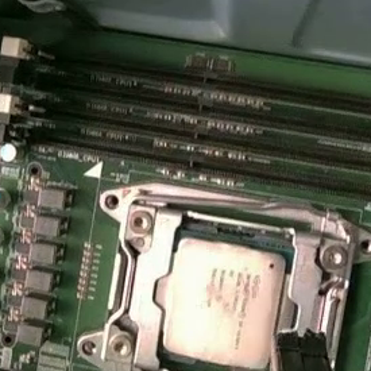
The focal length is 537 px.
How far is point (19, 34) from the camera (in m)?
0.20
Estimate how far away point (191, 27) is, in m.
0.19
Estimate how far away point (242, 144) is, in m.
0.19
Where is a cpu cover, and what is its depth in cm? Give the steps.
Pixel: (227, 221)
Opposite edges: (112, 277), (343, 316)
Size in pixels = sqrt((343 - 112)^2 + (316 - 277)^2) = 234 px
True size: about 8.3 cm
Depth = focal length * true size / size in pixels = 537 * 8.3 / 234 = 19.0 cm
